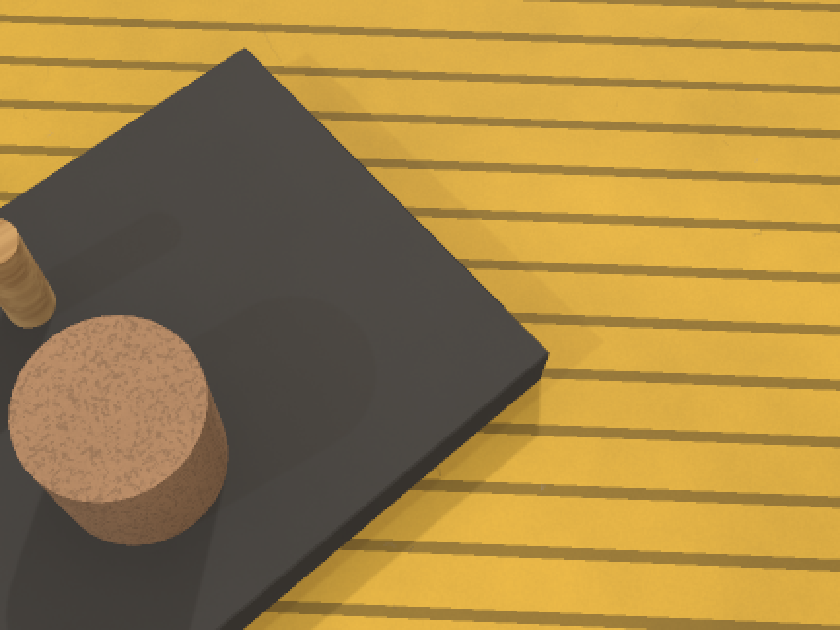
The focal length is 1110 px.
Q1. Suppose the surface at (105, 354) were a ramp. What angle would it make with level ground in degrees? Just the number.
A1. 0

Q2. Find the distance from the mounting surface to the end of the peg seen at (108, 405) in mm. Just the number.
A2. 36

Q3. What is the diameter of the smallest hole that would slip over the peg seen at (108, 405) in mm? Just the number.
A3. 40

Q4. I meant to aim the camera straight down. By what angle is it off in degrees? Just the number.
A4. 25

